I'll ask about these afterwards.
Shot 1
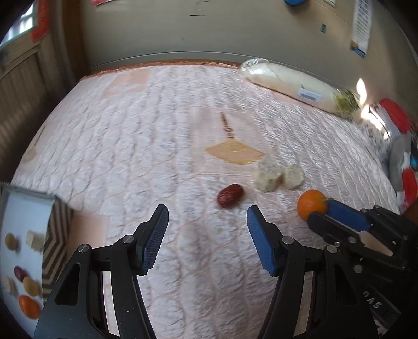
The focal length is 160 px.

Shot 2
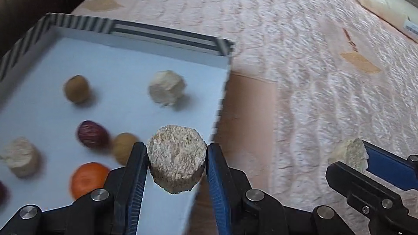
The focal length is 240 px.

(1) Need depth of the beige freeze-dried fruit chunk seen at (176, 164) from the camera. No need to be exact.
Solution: 11 cm
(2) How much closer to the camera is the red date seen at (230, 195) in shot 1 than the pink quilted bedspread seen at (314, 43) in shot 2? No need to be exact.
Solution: 13 cm
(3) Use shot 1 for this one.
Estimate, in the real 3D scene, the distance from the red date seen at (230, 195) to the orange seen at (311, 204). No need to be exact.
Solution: 8 cm
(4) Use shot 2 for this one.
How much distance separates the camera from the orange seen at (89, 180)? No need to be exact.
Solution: 14 cm
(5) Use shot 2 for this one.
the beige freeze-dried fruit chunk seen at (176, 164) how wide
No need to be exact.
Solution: 3 cm
